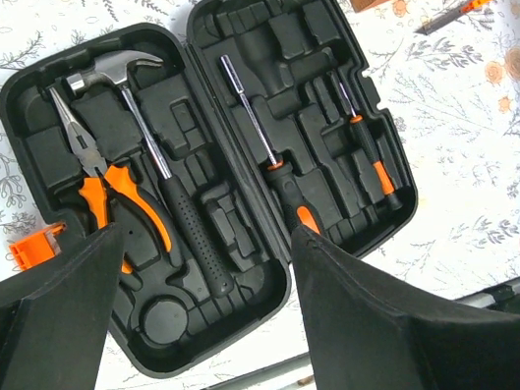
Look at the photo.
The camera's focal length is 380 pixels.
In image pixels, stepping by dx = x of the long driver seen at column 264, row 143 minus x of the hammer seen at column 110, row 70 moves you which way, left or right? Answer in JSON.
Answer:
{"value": "right"}
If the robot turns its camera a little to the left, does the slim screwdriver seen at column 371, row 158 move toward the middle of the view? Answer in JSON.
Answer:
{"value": "no"}
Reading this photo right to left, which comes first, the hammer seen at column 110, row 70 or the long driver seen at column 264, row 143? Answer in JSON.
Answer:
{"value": "the long driver"}
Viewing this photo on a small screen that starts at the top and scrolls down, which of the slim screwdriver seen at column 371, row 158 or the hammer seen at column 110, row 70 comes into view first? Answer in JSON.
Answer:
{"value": "the hammer"}
